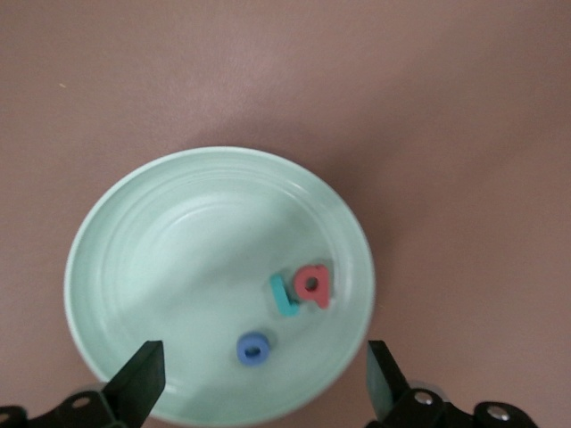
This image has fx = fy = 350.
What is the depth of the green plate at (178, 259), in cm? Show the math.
Actual span ≈ 20.1 cm
Edge pixels: (64, 287), (374, 287)
Span in the image = 374 - 64 = 310 px
Depth = focal length · actual span / span in the image = 350 · 20.1 / 310 = 22.7 cm
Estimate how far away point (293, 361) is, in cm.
25.6
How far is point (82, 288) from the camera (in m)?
0.221
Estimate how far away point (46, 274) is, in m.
0.230
